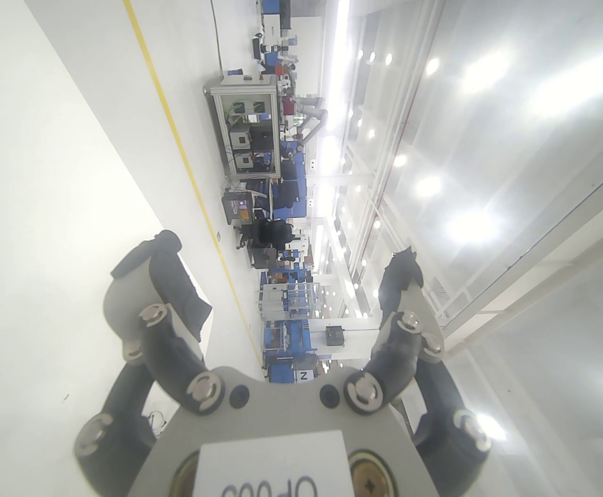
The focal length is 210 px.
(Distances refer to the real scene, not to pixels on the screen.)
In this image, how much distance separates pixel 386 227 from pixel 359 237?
4.092 ft

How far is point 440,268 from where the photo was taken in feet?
15.534

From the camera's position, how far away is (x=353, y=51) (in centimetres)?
540.2

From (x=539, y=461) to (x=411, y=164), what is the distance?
5683mm

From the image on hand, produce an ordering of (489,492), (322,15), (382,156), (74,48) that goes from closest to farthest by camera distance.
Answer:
(74,48) → (489,492) → (322,15) → (382,156)

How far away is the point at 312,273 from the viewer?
712.3 cm

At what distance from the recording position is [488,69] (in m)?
3.362

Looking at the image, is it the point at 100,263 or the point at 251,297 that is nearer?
the point at 100,263

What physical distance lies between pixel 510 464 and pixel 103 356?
20.037ft

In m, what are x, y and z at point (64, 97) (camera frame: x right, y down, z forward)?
(-0.343, -0.227, 0.319)

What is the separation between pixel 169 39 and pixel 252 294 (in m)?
4.525

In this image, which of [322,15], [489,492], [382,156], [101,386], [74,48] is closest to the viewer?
[101,386]

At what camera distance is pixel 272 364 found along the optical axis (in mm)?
6060

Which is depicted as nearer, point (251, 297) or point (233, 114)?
point (233, 114)

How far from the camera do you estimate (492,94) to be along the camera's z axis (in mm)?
3340

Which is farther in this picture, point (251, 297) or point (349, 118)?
point (349, 118)

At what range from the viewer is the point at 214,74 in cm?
294.6

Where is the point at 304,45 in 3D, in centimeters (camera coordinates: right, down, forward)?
(31.1, -448.0, 467.8)

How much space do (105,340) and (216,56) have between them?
4.051 meters

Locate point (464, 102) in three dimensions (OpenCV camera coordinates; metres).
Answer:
(3.140, -2.606, 3.785)

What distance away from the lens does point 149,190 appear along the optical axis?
1.583 metres

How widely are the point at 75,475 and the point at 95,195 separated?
1.450ft

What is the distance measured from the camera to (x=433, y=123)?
4.423 m
